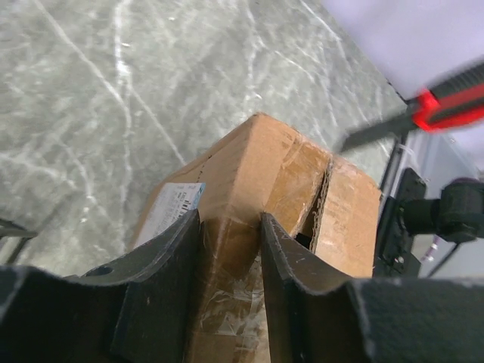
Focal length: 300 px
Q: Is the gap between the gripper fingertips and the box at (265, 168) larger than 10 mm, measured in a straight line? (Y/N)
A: Y.
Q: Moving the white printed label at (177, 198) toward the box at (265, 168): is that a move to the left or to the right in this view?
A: Right.
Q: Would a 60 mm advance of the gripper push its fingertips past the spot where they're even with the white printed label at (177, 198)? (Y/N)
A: Y.
